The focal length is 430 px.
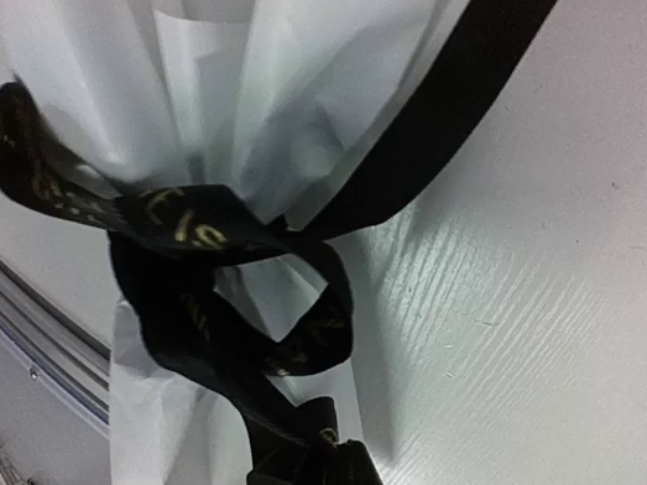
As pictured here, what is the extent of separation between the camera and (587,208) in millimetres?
133

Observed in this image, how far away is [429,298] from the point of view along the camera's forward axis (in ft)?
0.554

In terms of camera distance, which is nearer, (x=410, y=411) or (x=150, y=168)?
(x=150, y=168)

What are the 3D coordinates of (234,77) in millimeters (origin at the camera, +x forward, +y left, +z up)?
(114, 26, 47)

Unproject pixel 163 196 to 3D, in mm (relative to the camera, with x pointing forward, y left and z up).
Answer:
(110, 43, 13)

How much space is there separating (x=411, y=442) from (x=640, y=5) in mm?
218

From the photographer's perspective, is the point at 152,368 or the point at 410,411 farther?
the point at 410,411

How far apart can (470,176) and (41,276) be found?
30.6 centimetres

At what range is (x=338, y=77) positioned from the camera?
0.125m

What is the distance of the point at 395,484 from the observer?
0.072 meters

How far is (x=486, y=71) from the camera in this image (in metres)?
0.129

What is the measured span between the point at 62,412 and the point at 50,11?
14.87 inches

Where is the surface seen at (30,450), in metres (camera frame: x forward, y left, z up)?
(0.462, 0.423, -0.297)

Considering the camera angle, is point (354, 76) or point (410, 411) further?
point (410, 411)

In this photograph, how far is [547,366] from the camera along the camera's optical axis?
15.9 cm

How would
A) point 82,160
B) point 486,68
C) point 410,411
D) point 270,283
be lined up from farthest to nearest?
point 410,411
point 270,283
point 486,68
point 82,160

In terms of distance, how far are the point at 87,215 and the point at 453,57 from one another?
0.418 feet

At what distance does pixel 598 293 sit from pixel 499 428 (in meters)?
0.082

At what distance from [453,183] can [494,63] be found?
0.046m

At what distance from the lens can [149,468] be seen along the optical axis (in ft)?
0.502

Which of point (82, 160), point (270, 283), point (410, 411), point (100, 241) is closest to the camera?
point (82, 160)

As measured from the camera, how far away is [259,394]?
107 millimetres

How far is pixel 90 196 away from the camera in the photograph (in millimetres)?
111
